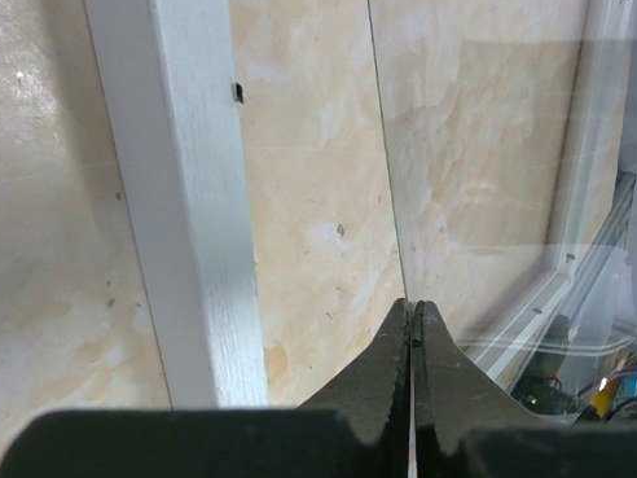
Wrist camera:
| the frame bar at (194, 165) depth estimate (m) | 0.131 |
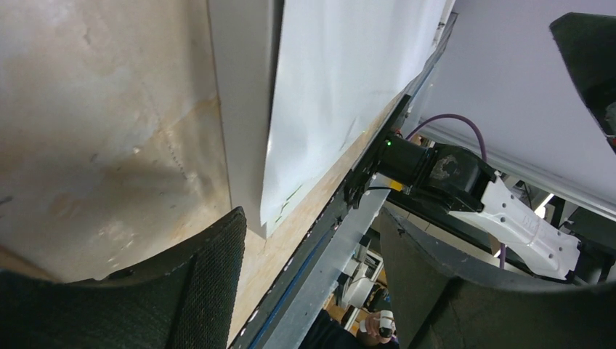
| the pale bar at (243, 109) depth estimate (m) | 0.123 |
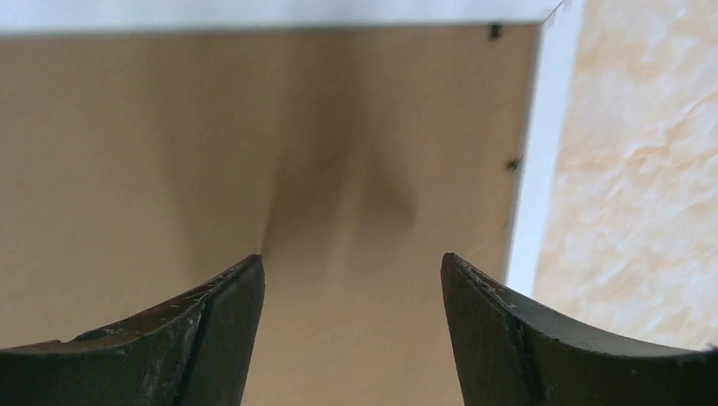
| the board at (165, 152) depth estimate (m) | 0.148 |
